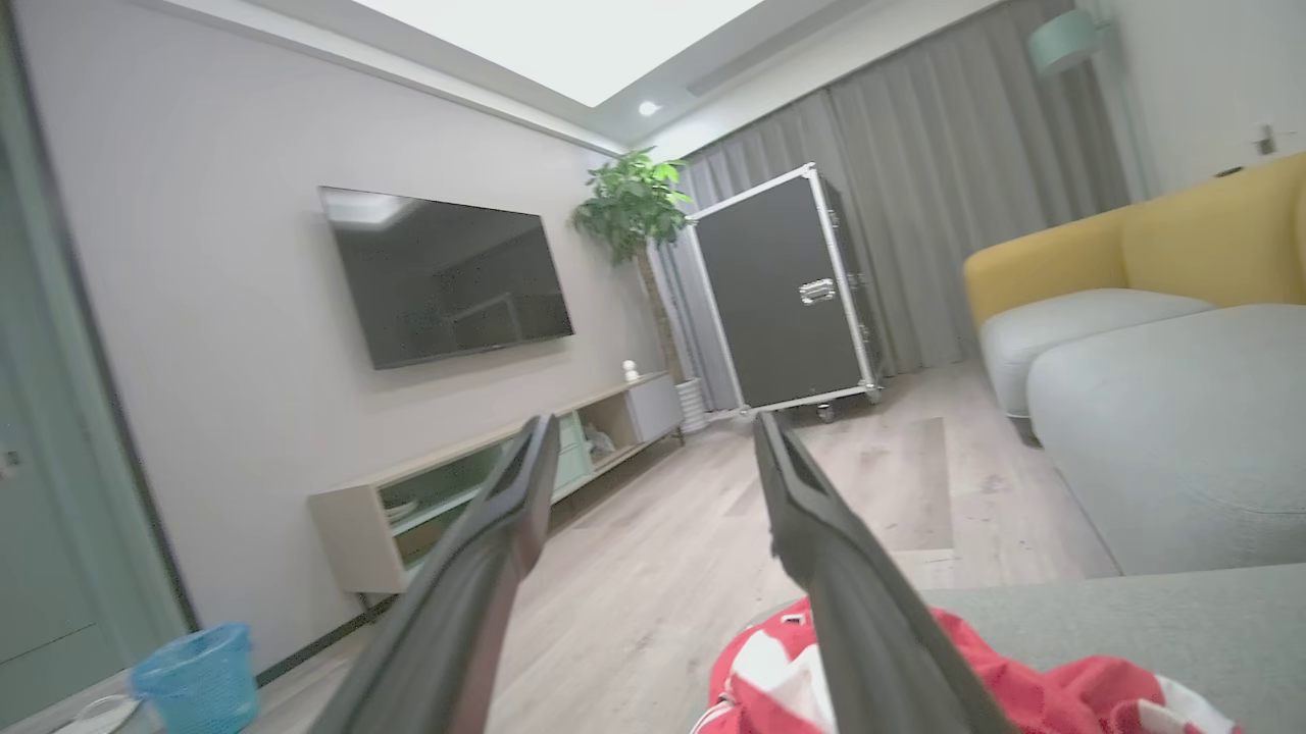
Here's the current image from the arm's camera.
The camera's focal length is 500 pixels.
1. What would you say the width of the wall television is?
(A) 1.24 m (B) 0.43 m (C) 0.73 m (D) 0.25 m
(C) 0.73 m
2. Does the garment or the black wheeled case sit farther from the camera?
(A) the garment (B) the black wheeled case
(B) the black wheeled case
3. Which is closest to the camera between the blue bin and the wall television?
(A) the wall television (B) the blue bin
(B) the blue bin
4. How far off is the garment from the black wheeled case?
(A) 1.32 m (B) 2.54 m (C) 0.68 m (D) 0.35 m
(B) 2.54 m
